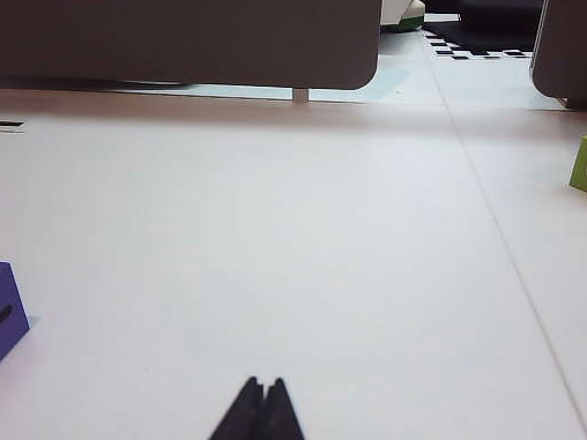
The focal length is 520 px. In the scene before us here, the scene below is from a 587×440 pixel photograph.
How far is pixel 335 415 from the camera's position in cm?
28.0

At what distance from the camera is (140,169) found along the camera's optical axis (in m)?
0.535

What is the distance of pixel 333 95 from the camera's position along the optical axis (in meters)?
0.744

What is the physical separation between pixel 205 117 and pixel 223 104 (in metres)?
0.054

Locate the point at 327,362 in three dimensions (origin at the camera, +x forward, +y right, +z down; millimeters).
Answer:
(312, 20, 83)

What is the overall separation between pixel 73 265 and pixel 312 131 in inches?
12.79

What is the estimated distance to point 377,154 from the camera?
0.568 meters

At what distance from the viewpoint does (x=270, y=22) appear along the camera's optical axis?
65.4 cm

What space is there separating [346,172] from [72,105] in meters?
0.394

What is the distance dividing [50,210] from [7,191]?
6.5 cm

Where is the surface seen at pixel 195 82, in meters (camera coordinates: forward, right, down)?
(0.711, -0.132, -0.186)

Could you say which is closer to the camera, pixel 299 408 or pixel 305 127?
pixel 299 408

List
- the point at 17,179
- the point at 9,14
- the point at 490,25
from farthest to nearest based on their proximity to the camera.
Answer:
the point at 490,25 > the point at 9,14 > the point at 17,179

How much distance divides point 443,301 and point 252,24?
0.455 meters

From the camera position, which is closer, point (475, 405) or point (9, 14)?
point (475, 405)

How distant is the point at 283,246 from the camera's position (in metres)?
0.414

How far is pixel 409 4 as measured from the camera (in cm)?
105.6

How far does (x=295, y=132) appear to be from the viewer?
0.622 m

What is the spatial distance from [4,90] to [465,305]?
2.297 feet

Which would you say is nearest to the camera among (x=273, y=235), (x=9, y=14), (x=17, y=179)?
(x=273, y=235)

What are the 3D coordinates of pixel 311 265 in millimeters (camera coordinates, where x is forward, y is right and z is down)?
(394, 13, 34)

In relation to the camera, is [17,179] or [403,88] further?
[403,88]

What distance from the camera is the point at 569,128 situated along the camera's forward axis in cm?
63.0
